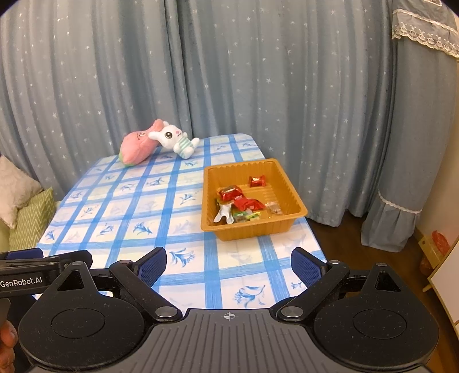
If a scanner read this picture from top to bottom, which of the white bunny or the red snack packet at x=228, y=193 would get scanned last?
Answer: the red snack packet
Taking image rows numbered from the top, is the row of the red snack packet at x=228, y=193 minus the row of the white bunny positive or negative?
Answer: positive
